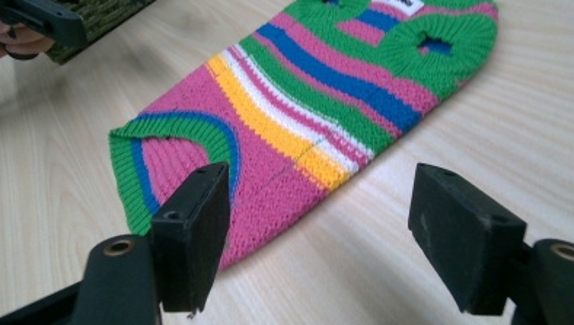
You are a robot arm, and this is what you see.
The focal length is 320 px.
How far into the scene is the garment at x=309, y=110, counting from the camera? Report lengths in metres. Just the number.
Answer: 0.197
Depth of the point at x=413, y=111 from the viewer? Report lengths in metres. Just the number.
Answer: 0.170
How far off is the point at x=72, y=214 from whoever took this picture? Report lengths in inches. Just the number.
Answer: 8.8
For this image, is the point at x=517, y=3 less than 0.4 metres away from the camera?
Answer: Yes.
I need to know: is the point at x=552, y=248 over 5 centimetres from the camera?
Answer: Yes.
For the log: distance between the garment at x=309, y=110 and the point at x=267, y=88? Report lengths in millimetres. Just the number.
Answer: 42
